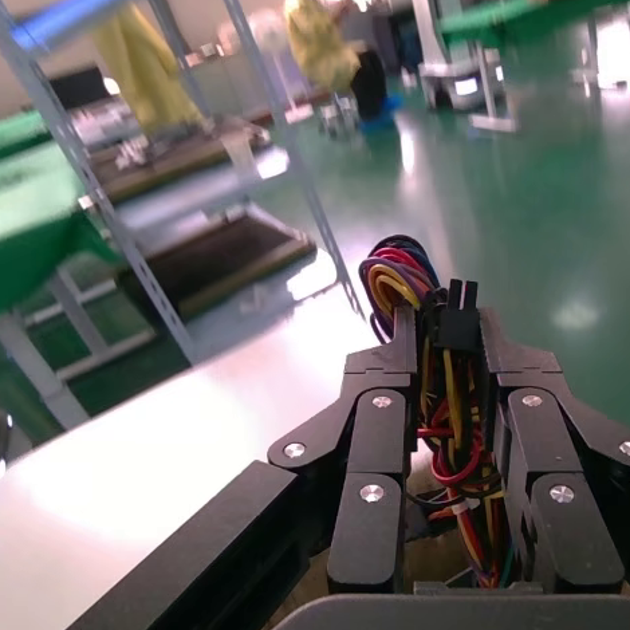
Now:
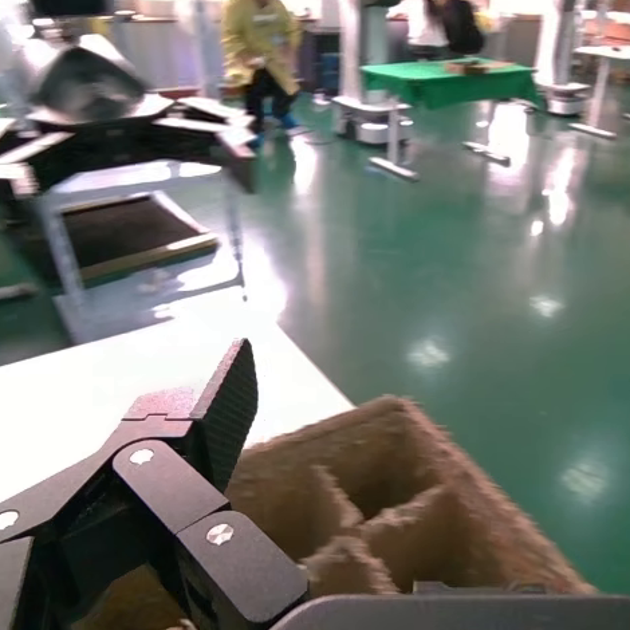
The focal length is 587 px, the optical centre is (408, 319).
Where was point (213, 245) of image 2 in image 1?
[311, 249]
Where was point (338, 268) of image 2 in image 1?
[453, 245]
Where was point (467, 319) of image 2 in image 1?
[609, 269]
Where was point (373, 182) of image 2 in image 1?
[477, 147]
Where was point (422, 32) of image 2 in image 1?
out of view
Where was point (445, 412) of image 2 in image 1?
[604, 382]
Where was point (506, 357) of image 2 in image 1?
out of view
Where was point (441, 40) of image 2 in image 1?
out of view
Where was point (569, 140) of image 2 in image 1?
out of view
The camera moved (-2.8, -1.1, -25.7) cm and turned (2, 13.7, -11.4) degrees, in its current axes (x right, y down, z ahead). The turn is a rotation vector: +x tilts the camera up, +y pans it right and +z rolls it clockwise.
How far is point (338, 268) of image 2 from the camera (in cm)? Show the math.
In image 1: (453, 245)
Lens distortion: small
With the camera's turn undone = (453, 245) rotated by (-2, -13.7, 11.4) degrees = (325, 262)
Parallax in x = 325 - 338 = -13 px
Pixels from centre = 325 - 408 = -83 px
Depth = (focal length * move right - pixels from centre * move ahead) / parallax = (587 * (-2.8) - (-83) * (-25.7)) / (-13) = (-1643.6 - 2133.1) / (-13) = -3776.7 / (-13) = 290.5 cm
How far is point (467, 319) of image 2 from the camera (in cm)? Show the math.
In image 1: (609, 269)
Lens distortion: small
With the camera's turn undone = (609, 269) rotated by (-2, -13.7, 11.4) degrees = (466, 317)
Parallax in y = 317 - 319 = -2 px, too small to triangulate
Depth by eye: about 252.0 cm
